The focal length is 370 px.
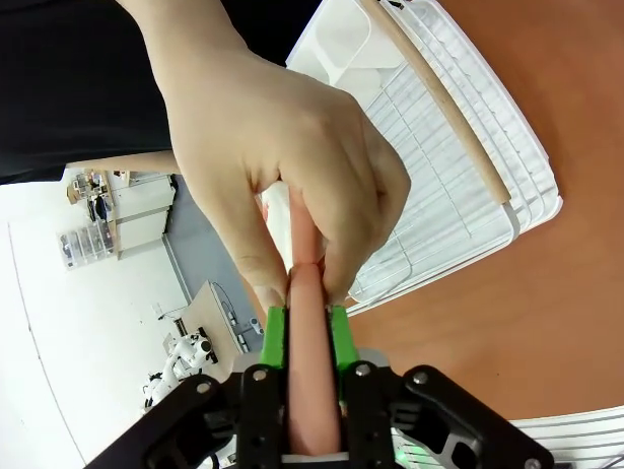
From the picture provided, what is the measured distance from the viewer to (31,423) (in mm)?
3453

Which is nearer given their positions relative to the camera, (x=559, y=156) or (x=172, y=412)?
(x=172, y=412)

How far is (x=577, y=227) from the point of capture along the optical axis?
1.077 feet

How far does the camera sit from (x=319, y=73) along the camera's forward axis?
406 millimetres

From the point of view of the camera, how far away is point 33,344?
156.19 inches

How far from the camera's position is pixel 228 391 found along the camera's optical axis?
105 mm

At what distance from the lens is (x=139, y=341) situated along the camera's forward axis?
494.9 cm

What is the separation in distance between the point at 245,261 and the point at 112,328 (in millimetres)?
5637

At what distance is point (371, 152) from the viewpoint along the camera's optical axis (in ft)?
0.61

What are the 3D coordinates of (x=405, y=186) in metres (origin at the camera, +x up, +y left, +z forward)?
(0.026, -0.051, 0.195)

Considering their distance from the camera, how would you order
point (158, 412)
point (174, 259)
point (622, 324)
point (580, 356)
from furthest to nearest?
point (174, 259) → point (580, 356) → point (622, 324) → point (158, 412)

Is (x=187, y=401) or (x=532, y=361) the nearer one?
(x=187, y=401)

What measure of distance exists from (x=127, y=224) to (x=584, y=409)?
5833 millimetres

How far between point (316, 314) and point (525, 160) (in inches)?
13.23

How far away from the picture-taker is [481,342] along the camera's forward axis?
1.553 feet

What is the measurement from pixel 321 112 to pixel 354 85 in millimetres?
277

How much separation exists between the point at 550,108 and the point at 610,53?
0.319 ft

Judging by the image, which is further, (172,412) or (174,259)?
(174,259)

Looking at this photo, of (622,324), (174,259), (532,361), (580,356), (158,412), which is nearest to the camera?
(158,412)

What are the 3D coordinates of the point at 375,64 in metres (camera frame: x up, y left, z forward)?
(0.192, -0.072, 0.381)

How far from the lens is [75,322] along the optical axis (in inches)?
176.94

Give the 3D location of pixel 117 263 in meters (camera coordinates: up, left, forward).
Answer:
(-0.450, 3.087, 5.259)

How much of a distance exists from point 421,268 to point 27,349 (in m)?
5.56
